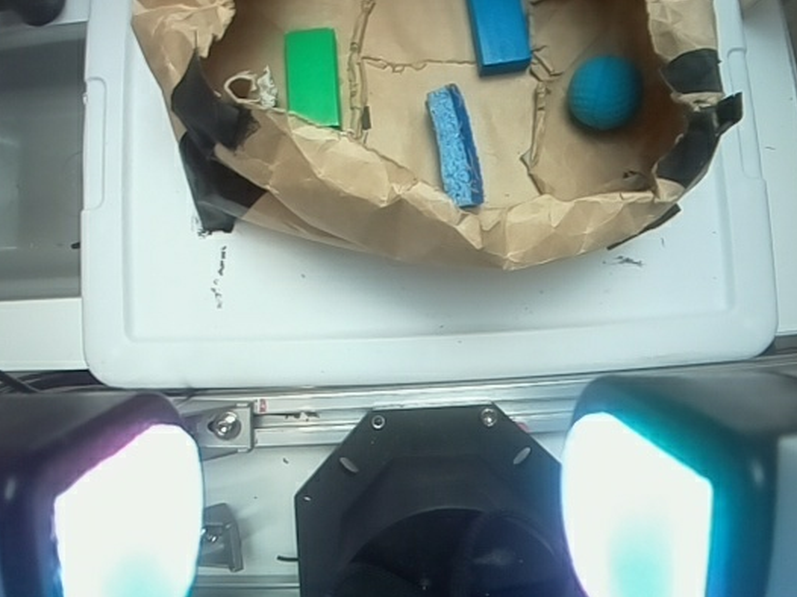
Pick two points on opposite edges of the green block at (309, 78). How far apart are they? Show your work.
Real size ≈ 2.8 cm
Opposite edges: (287, 79), (337, 77)
Size in pixels = sqrt((337 - 287)^2 + (79 - 77)^2) = 50 px
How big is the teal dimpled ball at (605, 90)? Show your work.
Real size ≈ 3.9 cm
Opposite edges: (605, 56), (605, 129)
Size in pixels = 129 - 56 = 73 px
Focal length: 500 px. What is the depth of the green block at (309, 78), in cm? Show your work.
Distance = focal length * real size / size in pixels = 500 * 2.8 / 50 = 28.0 cm
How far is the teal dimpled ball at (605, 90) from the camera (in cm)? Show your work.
Distance = focal length * real size / size in pixels = 500 * 3.9 / 73 = 26.7 cm
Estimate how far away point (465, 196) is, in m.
0.267
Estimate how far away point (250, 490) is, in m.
0.280
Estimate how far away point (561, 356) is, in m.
0.281
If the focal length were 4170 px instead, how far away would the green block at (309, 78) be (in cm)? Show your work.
Distance = focal length * real size / size in pixels = 4170 * 2.8 / 50 = 233.5 cm
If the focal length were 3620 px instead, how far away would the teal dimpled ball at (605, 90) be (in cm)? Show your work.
Distance = focal length * real size / size in pixels = 3620 * 3.9 / 73 = 193.4 cm
